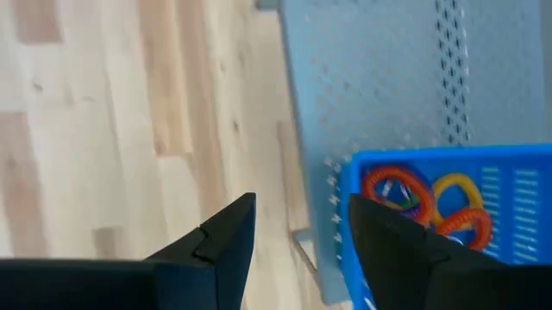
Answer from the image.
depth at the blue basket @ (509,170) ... 232 mm
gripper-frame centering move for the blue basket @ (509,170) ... 184 mm to the right / 37 mm down
